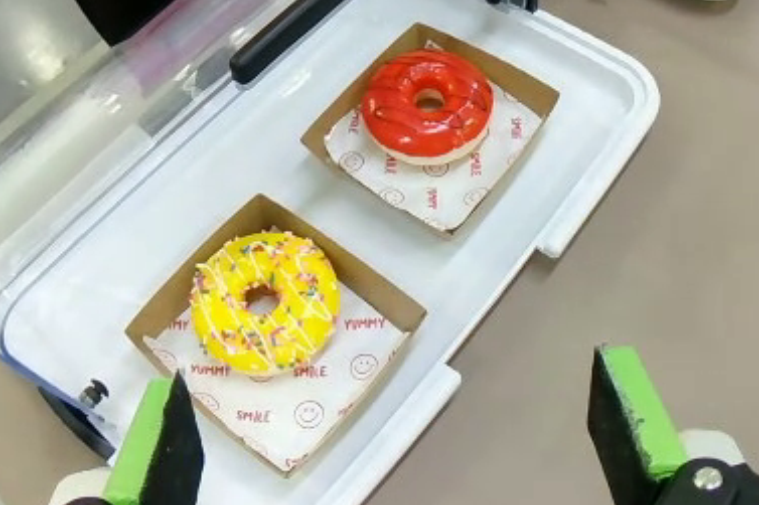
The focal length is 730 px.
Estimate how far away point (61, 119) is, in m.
0.346
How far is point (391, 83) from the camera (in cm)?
51.4
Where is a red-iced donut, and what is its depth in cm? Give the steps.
Pixel: (427, 99)
Edge pixels: (366, 87), (487, 127)
Size in the image = sqrt((487 - 366)**2 + (127 - 87)**2) = 127 px
Actual size ~ 8.9 cm
Distance = focal length * actual size / size in the image = 730 * 8.9 / 127 = 51.2 cm
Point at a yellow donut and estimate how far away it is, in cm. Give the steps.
Pixel: (284, 264)
Edge pixels: (196, 330), (333, 275)
Size in the image = sqrt((333 - 196)**2 + (330 - 275)**2) = 148 px
Actual size ~ 9.0 cm
Distance = focal length * actual size / size in the image = 730 * 9.0 / 148 = 44.4 cm
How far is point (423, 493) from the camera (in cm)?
39.7
